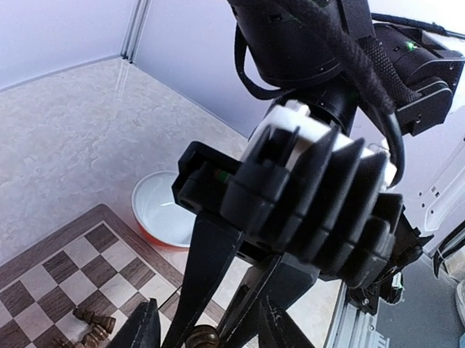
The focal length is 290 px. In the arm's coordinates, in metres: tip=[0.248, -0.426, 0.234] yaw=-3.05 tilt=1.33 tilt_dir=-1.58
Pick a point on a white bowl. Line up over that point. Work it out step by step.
White bowl: pixel (166, 223)
Going straight down, the gripper lands at: (189, 330)
Error right in the image ≈ 0.022 m (as if seen from straight overhead; perspective puts the point's pixel left of the landing spot)
Error up in the image ≈ 0.202 m
Image right, in the arm's axes = (cos(yaw), sin(yaw)) = (cos(-3.05), sin(-3.05)) = (-0.996, -0.091)
Image up, in the arm's axes = (-sin(yaw), cos(yaw)) = (0.091, -0.996)
Move = error right · image right + error up · image up = 0.022 · (-0.996, -0.091) + 0.202 · (0.091, -0.996) = (-0.004, -0.203) m
New position = tip + move = (0.248, -0.426) + (-0.004, -0.203) = (0.244, -0.629) m
Distance to move = √((-0.004)² + (-0.203)²) = 0.203 m
Already lined up (within 0.02 m)? 0.203 ≥ 0.02, so no
